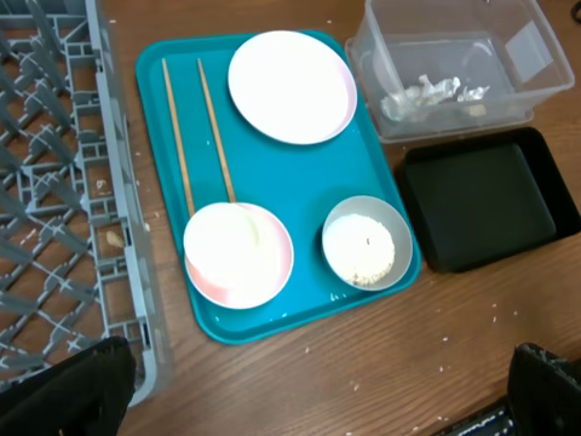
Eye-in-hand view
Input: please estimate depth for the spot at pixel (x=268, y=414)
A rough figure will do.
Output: Depth: 18 inches.
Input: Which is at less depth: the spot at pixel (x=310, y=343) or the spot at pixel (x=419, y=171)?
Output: Should be the spot at pixel (x=310, y=343).
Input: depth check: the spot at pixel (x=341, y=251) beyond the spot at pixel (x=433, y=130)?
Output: no
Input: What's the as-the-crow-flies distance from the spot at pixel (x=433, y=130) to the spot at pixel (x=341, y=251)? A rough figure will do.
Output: I'd say 10 inches.
